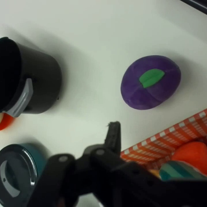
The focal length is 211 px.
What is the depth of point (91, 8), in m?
0.369
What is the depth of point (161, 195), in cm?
7.7
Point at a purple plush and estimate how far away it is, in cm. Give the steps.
Position in the image: (151, 82)
Edge pixels: (127, 104), (171, 60)
Apparent size = √((171 - 127)² + (104 - 60)²) = 62 px
True size ≈ 7.9 cm
Depth = focal length × true size / apparent size = 211 × 7.9 / 62 = 26.9 cm
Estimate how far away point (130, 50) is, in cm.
33.5
